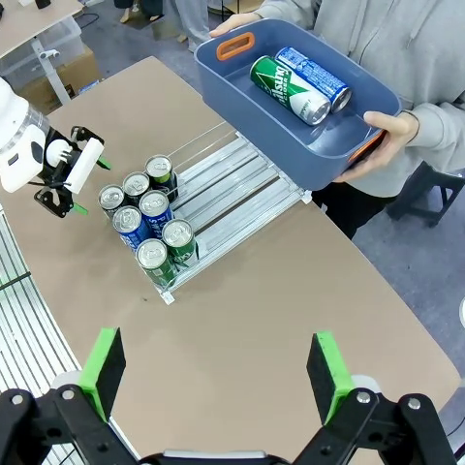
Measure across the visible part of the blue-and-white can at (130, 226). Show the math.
Real size: about 4.5 cm
Opposite edges: (120, 234), (142, 219)
Size in pixels = sqrt((142 - 120)^2 + (234 - 219)^2) = 27 px
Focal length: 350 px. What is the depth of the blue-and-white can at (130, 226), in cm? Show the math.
Depth = focal length * real size / size in pixels = 350 * 4.5 / 27 = 58.3 cm
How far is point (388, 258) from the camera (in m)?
1.620
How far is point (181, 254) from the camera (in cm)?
59.9
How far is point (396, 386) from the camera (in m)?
0.576
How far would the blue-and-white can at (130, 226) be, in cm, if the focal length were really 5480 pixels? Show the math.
Depth = focal length * real size / size in pixels = 5480 * 4.5 / 27 = 913.3 cm
